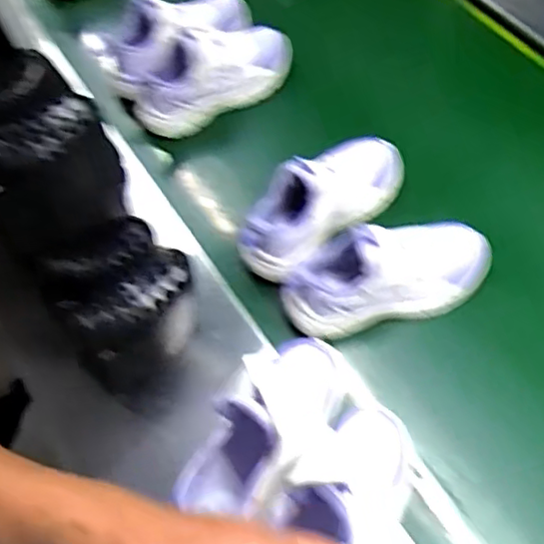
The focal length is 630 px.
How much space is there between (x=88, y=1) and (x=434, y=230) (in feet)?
2.253

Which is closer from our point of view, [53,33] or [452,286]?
[452,286]

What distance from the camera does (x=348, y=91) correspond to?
50.80 inches

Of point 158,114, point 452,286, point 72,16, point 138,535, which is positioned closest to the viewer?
point 138,535

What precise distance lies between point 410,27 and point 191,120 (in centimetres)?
50.6

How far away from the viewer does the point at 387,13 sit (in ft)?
3.719

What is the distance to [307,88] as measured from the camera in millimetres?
1255

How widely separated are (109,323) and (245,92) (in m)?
0.453

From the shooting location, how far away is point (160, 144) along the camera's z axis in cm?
90.4

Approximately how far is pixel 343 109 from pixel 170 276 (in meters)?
0.791

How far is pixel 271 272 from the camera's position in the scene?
73.5cm

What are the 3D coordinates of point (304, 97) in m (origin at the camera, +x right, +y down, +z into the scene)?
(0.066, -0.352, 1.254)

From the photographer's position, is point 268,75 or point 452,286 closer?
point 452,286

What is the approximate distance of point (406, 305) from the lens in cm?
70.3

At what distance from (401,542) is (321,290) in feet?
0.813

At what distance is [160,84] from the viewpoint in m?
0.832

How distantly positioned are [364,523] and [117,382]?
28.3 centimetres

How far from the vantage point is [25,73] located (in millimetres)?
632

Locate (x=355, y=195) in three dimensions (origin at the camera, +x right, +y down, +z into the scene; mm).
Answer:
(104, -95, 772)

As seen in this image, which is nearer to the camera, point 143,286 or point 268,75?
point 143,286

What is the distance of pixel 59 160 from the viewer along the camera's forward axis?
1.935ft

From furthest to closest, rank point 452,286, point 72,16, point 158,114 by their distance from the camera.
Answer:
point 72,16 → point 158,114 → point 452,286

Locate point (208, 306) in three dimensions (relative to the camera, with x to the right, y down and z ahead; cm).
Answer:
(-7.4, 4.0, 74.5)
